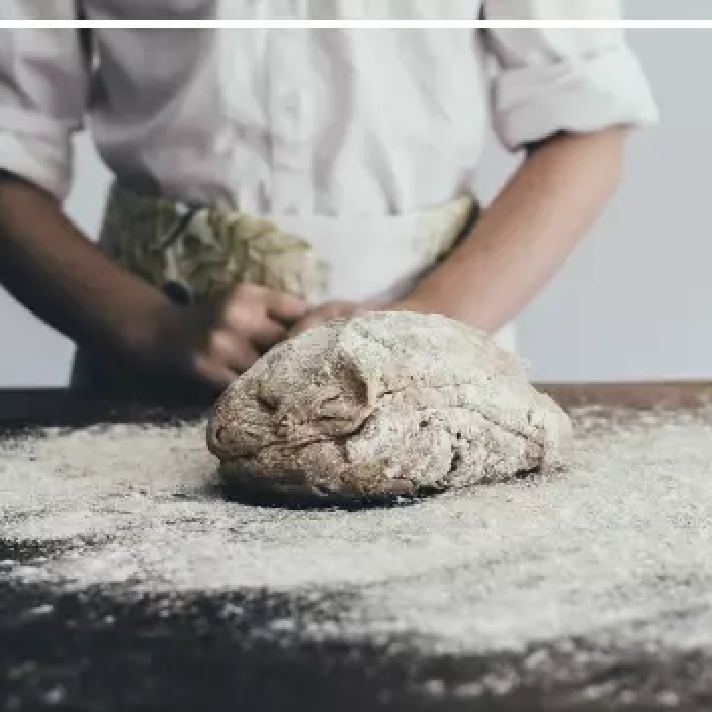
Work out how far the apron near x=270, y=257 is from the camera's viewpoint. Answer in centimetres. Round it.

173 centimetres

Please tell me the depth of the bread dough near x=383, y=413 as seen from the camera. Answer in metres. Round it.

1.39 metres

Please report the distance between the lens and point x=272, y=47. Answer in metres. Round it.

1.69 metres

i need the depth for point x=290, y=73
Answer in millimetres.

1700 millimetres

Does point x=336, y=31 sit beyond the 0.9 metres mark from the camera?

yes

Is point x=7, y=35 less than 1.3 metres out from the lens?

no

